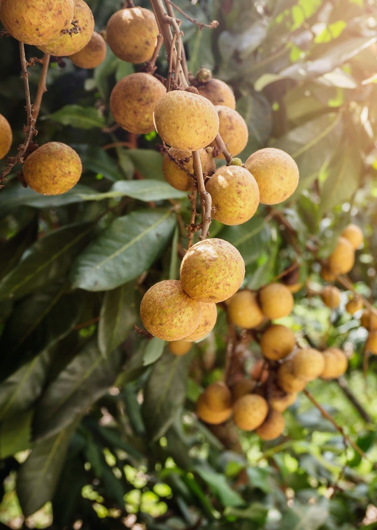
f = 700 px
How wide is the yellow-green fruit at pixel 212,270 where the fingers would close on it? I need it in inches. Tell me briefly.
My estimate is 1.0 in.

